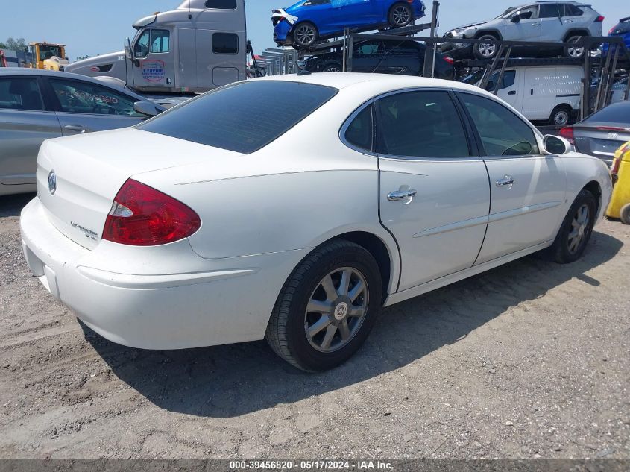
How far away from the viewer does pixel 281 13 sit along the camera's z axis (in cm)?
1392

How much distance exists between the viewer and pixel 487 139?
361 cm

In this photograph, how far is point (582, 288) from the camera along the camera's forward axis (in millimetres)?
4133

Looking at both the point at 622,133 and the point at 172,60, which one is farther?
the point at 172,60

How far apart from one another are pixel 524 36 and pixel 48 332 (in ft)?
50.7

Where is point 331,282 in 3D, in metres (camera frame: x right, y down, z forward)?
(0.09, 0.24, 2.69)

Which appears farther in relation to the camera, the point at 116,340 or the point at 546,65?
the point at 546,65

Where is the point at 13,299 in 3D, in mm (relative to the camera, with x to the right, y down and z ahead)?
(-2089, 440, 3598)

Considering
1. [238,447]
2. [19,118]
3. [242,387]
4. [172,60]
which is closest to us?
[238,447]

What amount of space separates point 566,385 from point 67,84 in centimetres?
589

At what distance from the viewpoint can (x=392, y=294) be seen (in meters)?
3.08

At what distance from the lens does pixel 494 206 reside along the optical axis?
3482 mm

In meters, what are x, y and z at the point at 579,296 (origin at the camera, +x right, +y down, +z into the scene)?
(2.03, 0.46, 3.98)

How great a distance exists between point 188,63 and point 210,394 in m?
10.8

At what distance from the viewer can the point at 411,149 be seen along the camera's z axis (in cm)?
311

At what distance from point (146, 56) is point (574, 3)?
12194mm

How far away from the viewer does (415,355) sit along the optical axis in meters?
3.06

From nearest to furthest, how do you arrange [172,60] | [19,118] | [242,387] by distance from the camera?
[242,387]
[19,118]
[172,60]

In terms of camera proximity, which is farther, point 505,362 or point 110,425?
point 505,362

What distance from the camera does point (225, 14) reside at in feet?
39.0

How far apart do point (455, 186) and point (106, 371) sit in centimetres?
227

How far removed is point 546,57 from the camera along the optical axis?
49.7 ft

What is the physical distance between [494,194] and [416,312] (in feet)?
3.16
